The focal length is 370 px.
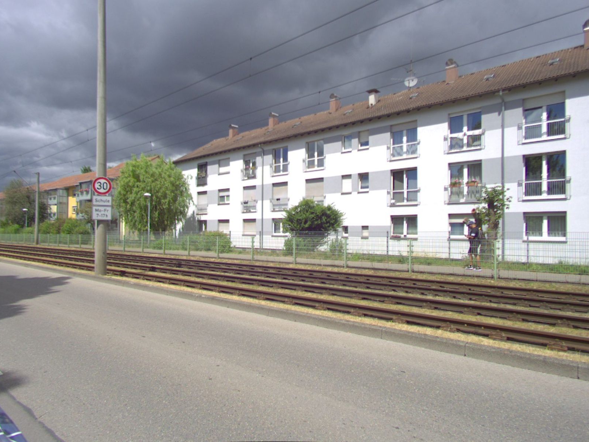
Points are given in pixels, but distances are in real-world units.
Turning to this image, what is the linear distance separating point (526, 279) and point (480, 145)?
1104 centimetres

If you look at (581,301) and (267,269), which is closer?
(581,301)

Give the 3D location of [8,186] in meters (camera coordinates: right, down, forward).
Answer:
(-38.44, -4.55, 47.30)

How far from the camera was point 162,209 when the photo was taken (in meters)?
31.4

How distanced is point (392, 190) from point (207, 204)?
18.8m

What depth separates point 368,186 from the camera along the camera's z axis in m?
24.3

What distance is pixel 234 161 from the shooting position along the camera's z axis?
3258 centimetres

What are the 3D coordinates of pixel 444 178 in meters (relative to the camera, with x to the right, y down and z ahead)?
(8.36, -2.29, 20.99)

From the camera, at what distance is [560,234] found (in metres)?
18.1

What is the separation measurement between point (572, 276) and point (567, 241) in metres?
7.60

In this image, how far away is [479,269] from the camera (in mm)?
12774

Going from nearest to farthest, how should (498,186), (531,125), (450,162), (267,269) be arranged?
(267,269) → (498,186) → (531,125) → (450,162)

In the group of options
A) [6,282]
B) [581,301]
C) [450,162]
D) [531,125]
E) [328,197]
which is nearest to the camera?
[581,301]

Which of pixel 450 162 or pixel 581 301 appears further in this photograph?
pixel 450 162

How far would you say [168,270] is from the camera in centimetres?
1347

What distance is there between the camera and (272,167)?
1167 inches

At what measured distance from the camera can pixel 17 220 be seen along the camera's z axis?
46301mm

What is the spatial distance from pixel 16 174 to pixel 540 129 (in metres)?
42.3

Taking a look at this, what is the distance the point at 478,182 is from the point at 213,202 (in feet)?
74.1

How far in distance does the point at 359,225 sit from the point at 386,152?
15.9ft

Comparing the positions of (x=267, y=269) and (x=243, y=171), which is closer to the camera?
(x=267, y=269)

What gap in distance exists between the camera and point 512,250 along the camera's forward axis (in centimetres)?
1890

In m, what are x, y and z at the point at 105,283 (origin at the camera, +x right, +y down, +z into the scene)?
(-5.10, 1.62, 9.63)
